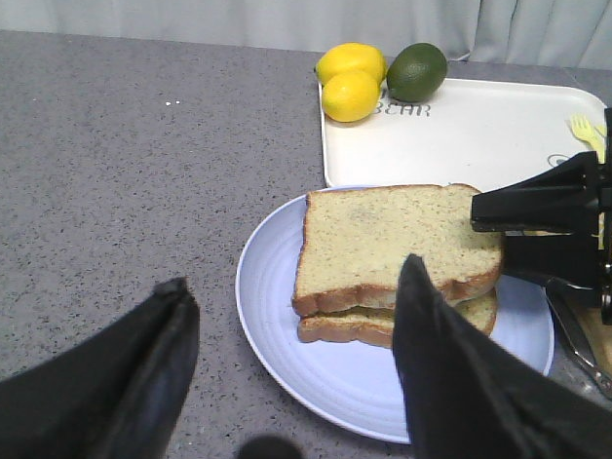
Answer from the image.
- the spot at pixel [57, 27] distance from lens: 26.7 in
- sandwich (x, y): [374, 328]
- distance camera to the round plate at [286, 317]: 13.7 in
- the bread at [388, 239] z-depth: 13.6 in
